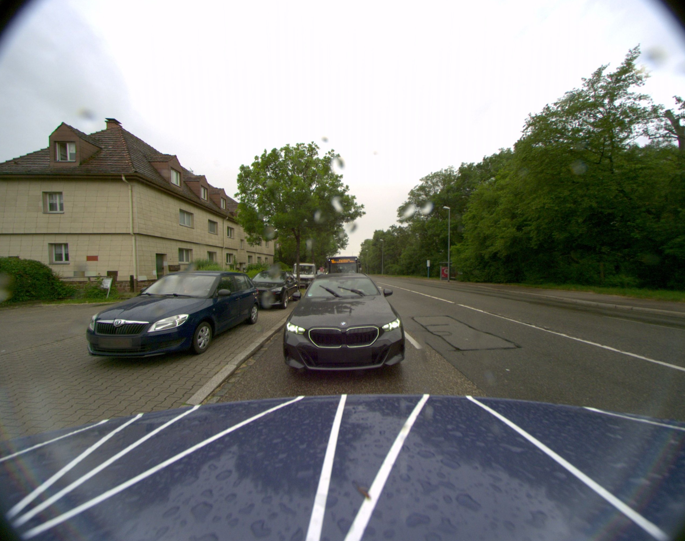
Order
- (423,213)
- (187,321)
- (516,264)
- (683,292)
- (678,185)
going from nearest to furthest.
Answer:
(187,321) < (678,185) < (683,292) < (516,264) < (423,213)

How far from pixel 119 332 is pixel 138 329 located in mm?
224

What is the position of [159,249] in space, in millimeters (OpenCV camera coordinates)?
(-10987, -1259, 14730)

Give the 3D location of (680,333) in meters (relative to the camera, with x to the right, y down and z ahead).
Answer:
(8.69, 1.62, 6.15)

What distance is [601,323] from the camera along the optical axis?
7.01 m

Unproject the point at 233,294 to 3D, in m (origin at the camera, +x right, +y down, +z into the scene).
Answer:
(-2.56, 0.57, 5.76)

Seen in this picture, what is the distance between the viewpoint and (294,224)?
13.0 meters

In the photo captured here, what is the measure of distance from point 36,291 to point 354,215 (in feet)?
51.2

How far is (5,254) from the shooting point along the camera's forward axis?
12.9 metres

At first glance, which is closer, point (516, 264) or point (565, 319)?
point (565, 319)

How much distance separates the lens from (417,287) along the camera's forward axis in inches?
847

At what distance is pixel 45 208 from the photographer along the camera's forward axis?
12.8 metres

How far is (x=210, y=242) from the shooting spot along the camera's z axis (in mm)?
20374

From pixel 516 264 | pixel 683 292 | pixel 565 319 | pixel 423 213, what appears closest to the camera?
pixel 565 319

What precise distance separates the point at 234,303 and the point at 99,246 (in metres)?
13.0

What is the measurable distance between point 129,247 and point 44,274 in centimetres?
323

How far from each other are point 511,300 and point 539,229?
23.6 ft

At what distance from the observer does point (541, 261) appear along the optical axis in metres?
20.8

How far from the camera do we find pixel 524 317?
7.81m

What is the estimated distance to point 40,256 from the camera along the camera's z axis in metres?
12.9

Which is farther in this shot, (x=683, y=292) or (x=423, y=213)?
(x=423, y=213)

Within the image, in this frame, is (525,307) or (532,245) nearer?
(525,307)

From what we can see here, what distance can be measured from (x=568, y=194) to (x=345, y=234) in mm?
30757
